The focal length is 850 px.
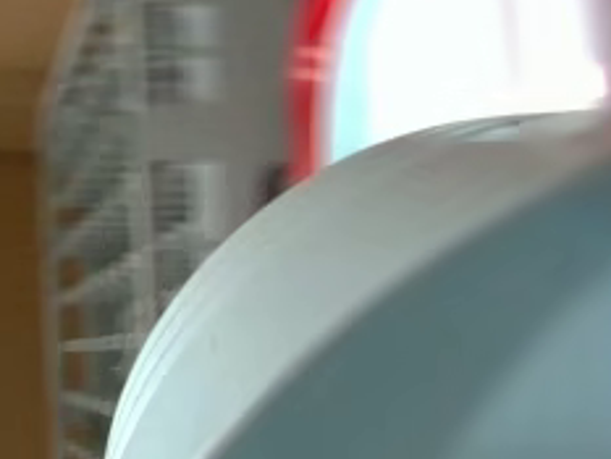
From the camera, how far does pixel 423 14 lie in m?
0.395

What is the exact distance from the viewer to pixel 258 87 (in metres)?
0.516

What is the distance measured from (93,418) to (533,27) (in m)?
0.680

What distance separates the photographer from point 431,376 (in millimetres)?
117

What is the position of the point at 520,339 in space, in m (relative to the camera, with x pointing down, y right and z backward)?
(0.015, 0.027, -0.119)

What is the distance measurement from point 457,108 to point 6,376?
0.845m

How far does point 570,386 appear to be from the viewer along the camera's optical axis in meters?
0.125

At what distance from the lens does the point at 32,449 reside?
1.044 m

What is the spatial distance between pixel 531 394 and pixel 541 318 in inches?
0.47

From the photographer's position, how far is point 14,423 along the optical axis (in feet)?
3.423

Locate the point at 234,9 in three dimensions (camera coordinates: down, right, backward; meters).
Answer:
(-0.129, -0.044, -0.518)

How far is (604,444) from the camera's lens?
0.130m

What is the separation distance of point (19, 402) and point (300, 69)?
73.0cm

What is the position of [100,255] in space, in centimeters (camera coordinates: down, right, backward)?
(2.5, -20.1, -82.2)

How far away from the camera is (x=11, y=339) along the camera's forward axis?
3.495 ft

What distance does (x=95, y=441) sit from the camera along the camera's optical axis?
863 mm
